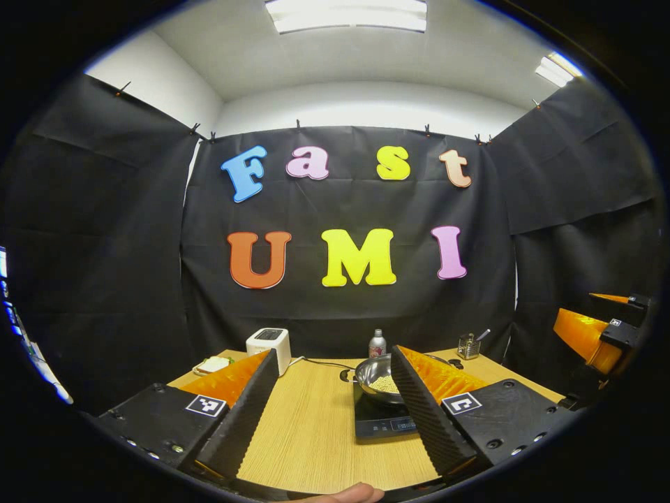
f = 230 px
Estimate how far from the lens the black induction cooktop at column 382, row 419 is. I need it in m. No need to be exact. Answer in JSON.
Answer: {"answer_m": 0.36}
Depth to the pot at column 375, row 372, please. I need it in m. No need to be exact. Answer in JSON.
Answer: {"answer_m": 0.52}
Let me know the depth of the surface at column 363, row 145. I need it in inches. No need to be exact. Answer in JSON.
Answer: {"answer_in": 46}
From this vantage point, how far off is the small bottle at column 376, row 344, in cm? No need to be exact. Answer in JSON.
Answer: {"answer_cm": 69}
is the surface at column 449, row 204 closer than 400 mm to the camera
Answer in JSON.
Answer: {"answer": false}
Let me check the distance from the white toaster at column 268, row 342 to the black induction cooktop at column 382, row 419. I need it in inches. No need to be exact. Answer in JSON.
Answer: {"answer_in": 18}
